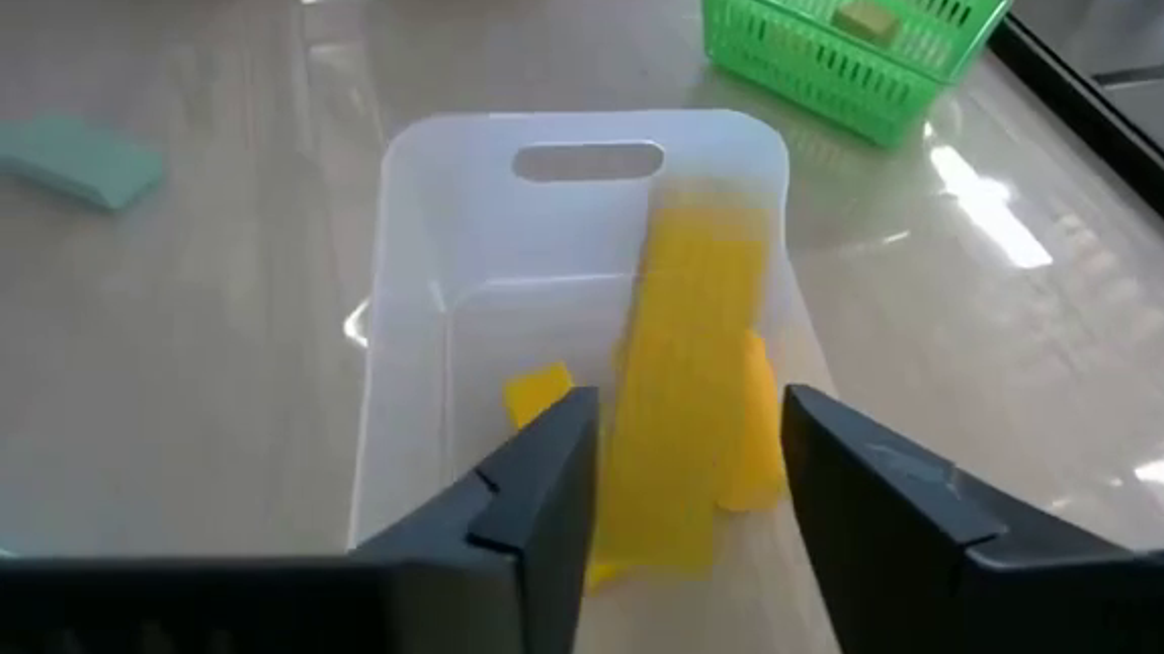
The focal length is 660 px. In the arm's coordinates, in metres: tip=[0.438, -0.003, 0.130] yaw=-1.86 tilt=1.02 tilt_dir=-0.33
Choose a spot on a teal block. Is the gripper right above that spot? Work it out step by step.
Teal block: pixel (73, 158)
Where the gripper would land: (647, 612)
Gap right in the picture ≈ -0.255 m
Gap up in the picture ≈ 0.174 m
Picture right, in the arm's axes = (cos(yaw), sin(yaw)) = (cos(-1.86), sin(-1.86)) = (-0.285, -0.958)
Picture up, in the arm's axes = (-sin(yaw), cos(yaw)) = (0.958, -0.285)
Move = gap right × picture right + gap up × picture up = -0.255 × (-0.285, -0.958) + 0.174 × (0.958, -0.285) = (0.239, 0.195) m
Goal = tip + move = (0.438, -0.003) + (0.239, 0.195) = (0.677, 0.192) m
Length of the move = √(0.239² + 0.195²) = 0.308 m
Lined up (within 0.02 m)? 0.308 ≥ 0.02, so no
